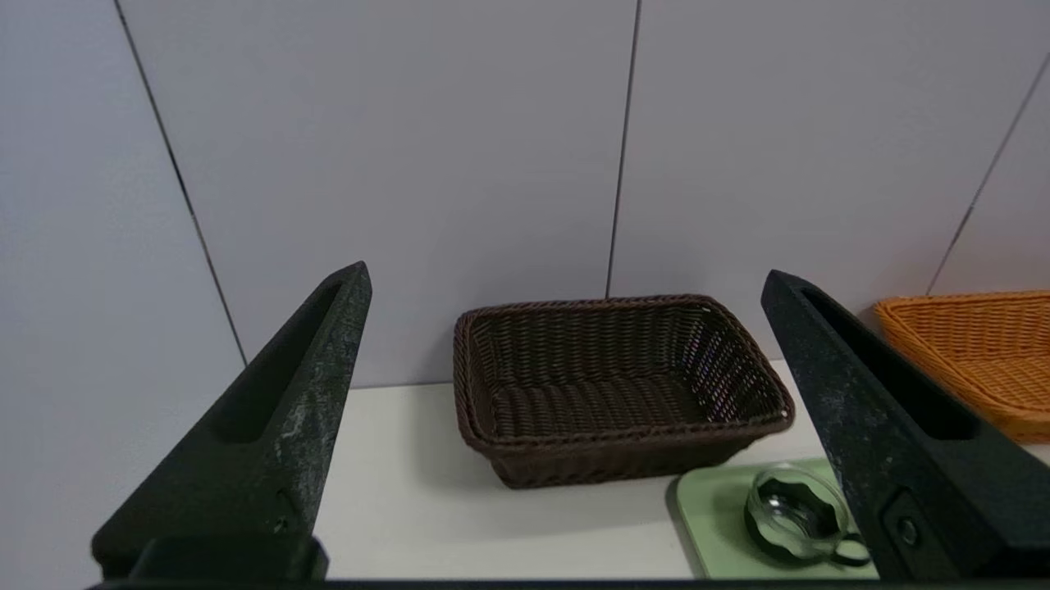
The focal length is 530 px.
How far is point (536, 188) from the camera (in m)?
0.514
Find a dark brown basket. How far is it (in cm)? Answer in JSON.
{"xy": [618, 388], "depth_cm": 60.2}
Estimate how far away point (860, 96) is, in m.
0.497
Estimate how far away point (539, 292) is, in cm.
57.7
